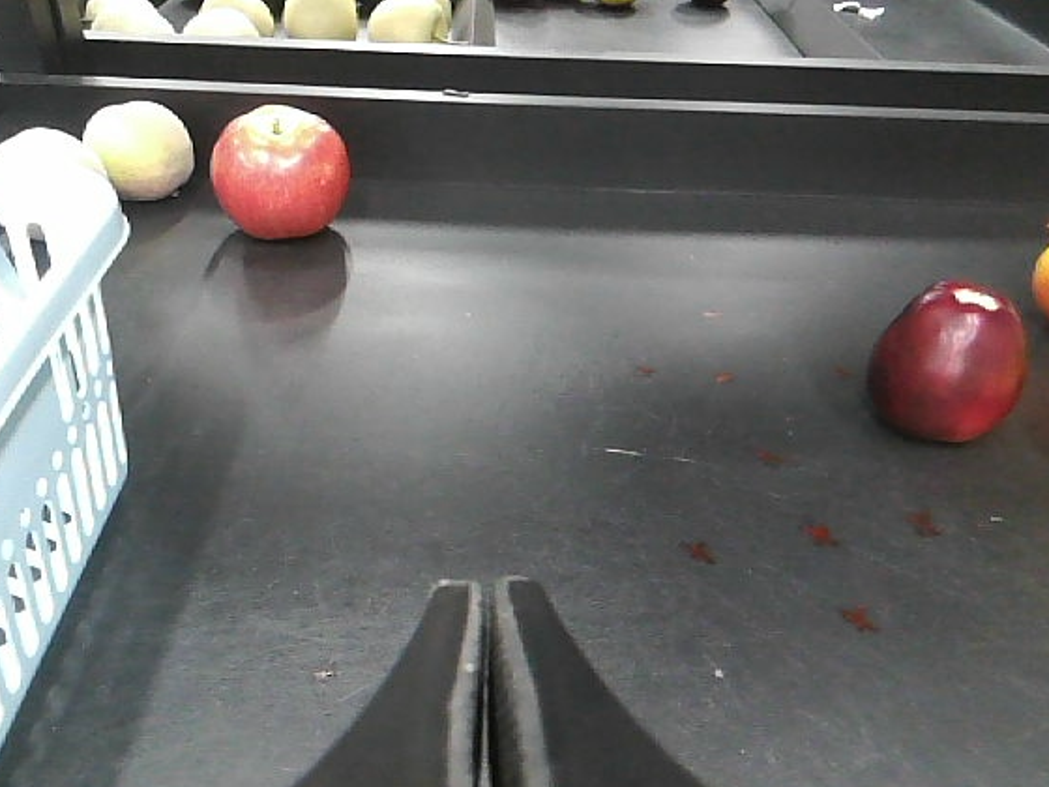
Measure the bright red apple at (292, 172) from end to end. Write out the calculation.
Physical span ≈ 9.9 cm
Endpoints: (210, 172), (349, 172)
Span in the image = 349 − 210 = 139 px
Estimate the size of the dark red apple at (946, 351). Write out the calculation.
Physical span ≈ 8.7 cm
Endpoints: (946, 282), (946, 441)
Span in the image = 441 − 282 = 159 px
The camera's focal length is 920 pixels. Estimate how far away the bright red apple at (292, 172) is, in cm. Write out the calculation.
Distance from the camera = focal length × physical span / span in the image = 920 × 9.9 / 139 = 65.5 cm
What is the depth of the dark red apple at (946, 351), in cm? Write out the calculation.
Distance from the camera = focal length × physical span / span in the image = 920 × 8.7 / 159 = 50.3 cm
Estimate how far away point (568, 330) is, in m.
0.616
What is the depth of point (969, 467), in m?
0.511
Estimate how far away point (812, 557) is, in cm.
45.0
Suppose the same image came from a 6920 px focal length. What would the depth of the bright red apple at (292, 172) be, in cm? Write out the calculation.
Distance from the camera = focal length × physical span / span in the image = 6920 × 9.9 / 139 = 492.9 cm
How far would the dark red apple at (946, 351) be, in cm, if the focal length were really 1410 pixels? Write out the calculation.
Distance from the camera = focal length × physical span / span in the image = 1410 × 8.7 / 159 = 77.2 cm
